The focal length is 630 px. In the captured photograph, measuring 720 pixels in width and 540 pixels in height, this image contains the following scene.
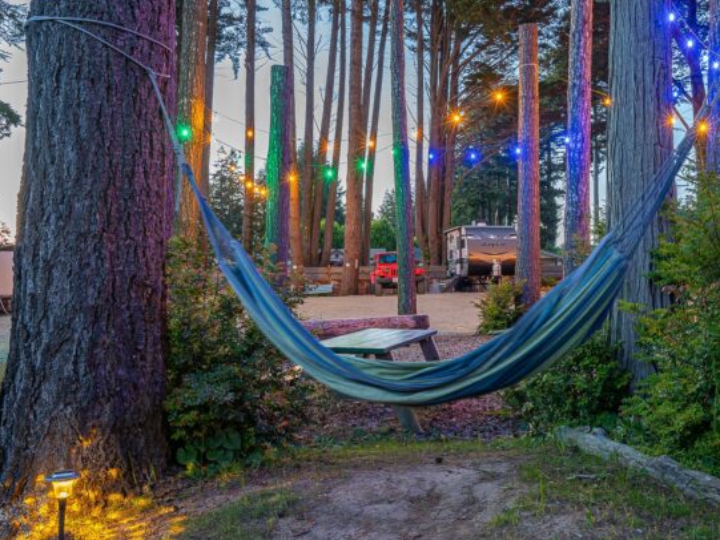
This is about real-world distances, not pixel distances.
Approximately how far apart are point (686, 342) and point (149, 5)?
238 cm

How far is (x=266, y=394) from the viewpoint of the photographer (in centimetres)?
254

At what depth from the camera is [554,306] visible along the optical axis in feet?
7.08

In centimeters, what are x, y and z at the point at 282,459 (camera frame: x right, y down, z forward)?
(-31, 79, 262)

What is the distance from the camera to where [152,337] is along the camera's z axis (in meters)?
2.40

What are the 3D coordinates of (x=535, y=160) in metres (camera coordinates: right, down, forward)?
(2.18, -1.35, 7.56)

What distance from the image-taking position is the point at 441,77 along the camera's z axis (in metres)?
16.1

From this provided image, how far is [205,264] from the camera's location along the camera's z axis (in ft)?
8.57

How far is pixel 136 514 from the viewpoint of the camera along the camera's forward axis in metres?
2.14

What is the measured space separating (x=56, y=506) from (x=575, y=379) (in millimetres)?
2236

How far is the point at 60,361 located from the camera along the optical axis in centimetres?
223

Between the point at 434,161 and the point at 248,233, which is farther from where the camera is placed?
the point at 434,161

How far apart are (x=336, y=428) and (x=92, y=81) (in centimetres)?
231

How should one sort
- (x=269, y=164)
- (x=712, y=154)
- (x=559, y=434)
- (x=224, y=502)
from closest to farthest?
(x=224, y=502) < (x=559, y=434) < (x=712, y=154) < (x=269, y=164)

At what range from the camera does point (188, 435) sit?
2.47 meters

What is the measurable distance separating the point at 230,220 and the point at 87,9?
75.4 ft

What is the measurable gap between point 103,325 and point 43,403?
32cm

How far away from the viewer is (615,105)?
3.33m

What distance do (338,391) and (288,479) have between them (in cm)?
45

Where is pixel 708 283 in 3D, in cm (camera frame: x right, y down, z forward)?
(127, 5, 216)

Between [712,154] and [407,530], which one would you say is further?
[712,154]

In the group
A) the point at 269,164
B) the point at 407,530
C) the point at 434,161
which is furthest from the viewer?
the point at 434,161
